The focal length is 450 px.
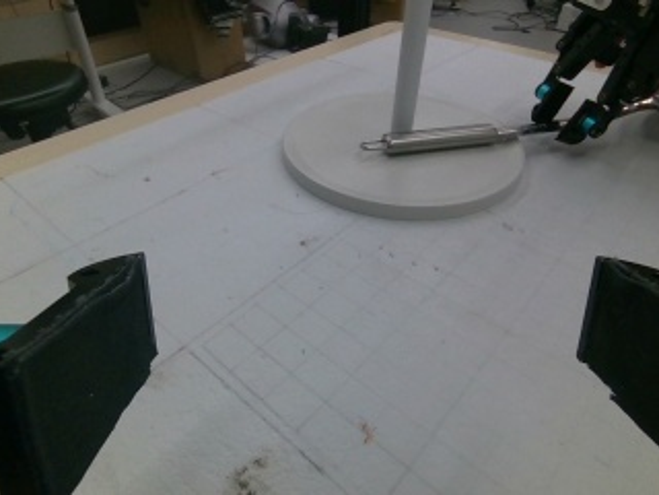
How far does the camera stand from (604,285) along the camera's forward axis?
0.091 m

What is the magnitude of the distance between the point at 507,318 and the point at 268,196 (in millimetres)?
194

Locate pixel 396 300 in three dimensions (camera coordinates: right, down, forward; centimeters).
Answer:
(4.0, 3.1, 27.0)

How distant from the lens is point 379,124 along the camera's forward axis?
42.2 cm

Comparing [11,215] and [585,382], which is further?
[11,215]

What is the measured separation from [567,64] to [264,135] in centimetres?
28.4

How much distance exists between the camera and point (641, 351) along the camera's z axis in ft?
0.267

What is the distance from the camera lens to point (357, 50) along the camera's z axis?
0.631m

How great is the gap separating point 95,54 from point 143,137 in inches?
91.87

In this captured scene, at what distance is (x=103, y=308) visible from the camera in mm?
72

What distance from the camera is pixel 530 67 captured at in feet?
1.916

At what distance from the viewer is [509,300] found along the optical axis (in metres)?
0.271

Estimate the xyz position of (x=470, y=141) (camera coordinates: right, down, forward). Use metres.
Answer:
(0.122, -0.092, 0.388)

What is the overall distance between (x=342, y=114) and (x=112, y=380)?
396mm

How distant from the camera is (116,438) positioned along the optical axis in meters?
0.202

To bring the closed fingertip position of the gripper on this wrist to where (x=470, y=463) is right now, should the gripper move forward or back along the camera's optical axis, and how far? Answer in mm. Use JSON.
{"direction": "forward", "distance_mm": 83}

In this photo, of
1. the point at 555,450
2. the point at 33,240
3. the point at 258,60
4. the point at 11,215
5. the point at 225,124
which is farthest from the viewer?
the point at 258,60

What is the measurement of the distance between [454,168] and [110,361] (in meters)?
0.333

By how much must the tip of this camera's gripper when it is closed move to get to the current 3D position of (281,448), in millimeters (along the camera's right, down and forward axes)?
(-29, 83, 86)

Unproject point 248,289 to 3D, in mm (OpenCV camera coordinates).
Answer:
(-50, 26, 274)

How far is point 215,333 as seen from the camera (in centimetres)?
24.9

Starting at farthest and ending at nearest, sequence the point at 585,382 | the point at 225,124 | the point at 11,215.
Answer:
1. the point at 225,124
2. the point at 11,215
3. the point at 585,382

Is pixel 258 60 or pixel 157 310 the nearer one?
pixel 157 310

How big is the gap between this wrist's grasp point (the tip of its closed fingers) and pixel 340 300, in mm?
157

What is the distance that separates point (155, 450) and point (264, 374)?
6.0cm

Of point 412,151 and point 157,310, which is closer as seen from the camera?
point 157,310

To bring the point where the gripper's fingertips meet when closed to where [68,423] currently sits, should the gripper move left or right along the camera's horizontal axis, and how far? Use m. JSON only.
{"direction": "left", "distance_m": 0.044}
